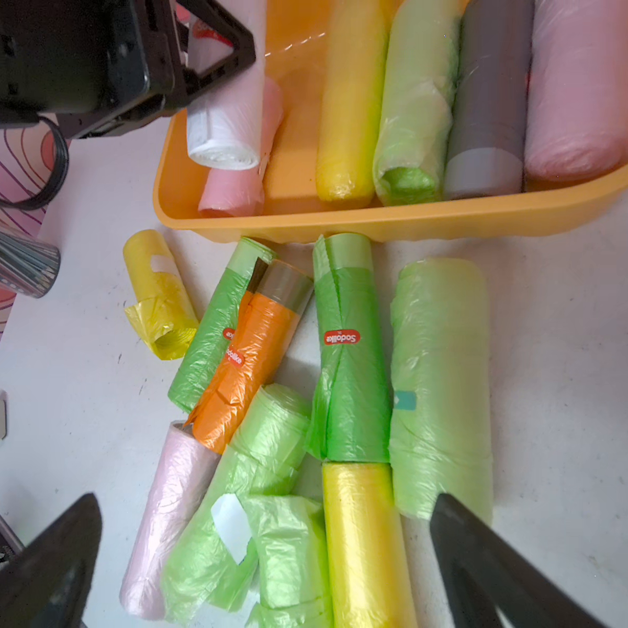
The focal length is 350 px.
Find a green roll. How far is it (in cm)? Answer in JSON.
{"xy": [440, 430], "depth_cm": 18.9}
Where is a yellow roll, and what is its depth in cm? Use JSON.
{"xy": [370, 581], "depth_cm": 19.7}
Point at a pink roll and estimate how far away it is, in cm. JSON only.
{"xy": [590, 35], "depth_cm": 19.8}
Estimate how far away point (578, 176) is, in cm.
21.4
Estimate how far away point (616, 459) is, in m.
0.184
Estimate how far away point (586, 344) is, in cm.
20.2
